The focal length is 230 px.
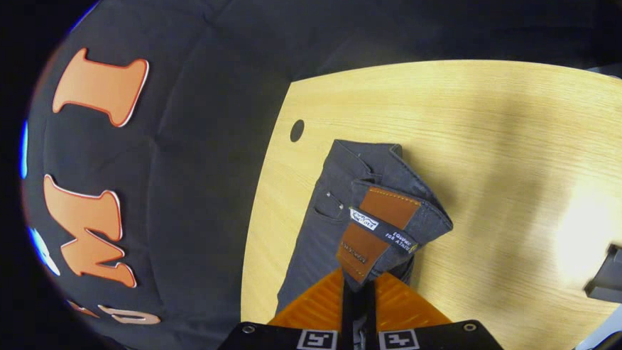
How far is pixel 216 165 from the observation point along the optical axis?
49.9 centimetres

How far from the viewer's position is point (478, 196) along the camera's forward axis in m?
0.181

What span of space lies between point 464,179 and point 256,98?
0.467 meters

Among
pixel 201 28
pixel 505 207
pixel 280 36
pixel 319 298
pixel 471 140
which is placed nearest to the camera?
pixel 319 298

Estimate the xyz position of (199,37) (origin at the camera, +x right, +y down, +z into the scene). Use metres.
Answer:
(-0.253, -0.316, 0.354)

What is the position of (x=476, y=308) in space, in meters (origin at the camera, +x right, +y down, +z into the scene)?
(0.159, 0.160, 0.150)

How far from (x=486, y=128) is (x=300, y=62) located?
1.552 feet

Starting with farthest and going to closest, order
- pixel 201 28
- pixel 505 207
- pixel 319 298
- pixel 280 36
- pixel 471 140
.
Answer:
pixel 280 36 → pixel 201 28 → pixel 471 140 → pixel 505 207 → pixel 319 298

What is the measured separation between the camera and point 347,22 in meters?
0.469

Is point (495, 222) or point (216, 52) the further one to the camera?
point (216, 52)

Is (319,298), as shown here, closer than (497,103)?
Yes

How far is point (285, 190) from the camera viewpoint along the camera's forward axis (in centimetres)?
47.6

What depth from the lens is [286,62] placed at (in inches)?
19.52

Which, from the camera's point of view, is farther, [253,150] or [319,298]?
[253,150]

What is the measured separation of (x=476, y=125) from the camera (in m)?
0.193

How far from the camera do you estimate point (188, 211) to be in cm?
48.7

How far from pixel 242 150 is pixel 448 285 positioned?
0.502 m

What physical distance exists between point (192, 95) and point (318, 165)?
1.035 ft

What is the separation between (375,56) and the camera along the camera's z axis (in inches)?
22.65

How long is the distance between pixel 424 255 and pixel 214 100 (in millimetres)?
493

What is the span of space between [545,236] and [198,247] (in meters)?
0.674

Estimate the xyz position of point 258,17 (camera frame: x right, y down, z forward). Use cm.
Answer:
(-14.2, -39.8, 39.2)

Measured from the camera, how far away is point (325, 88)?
42.2 cm
